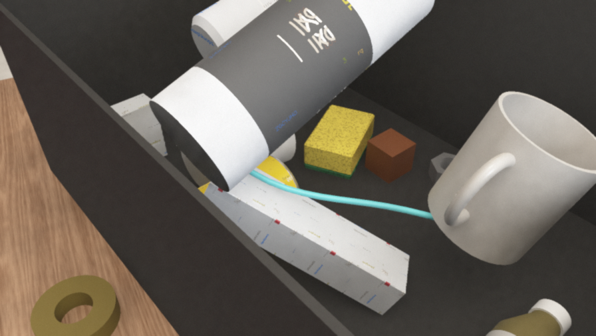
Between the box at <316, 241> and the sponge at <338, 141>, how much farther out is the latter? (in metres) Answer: about 0.167 m
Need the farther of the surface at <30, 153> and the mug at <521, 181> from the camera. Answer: the surface at <30, 153>
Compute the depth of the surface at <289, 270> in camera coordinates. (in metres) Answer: about 0.502 m
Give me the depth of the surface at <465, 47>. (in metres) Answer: about 0.573 m
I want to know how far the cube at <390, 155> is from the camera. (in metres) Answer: about 0.573 m
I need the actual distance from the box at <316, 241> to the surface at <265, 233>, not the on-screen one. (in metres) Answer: about 0.044 m
